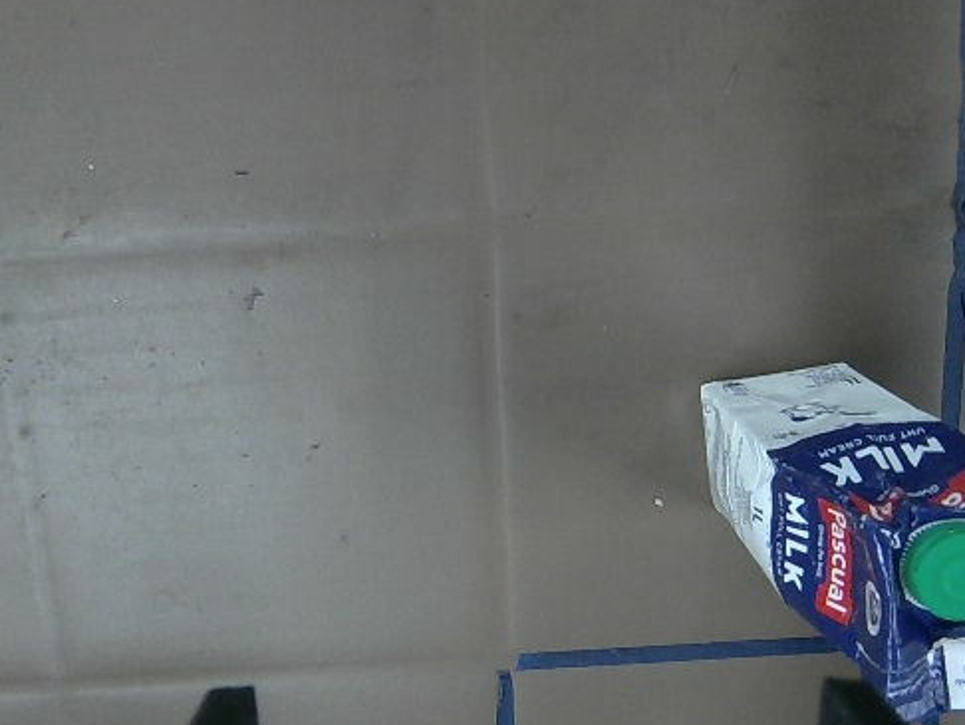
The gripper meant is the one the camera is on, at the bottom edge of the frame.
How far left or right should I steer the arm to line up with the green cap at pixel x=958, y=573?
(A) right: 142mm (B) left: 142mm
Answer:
A
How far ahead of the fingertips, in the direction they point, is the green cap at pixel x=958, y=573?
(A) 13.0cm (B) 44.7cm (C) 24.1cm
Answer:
A
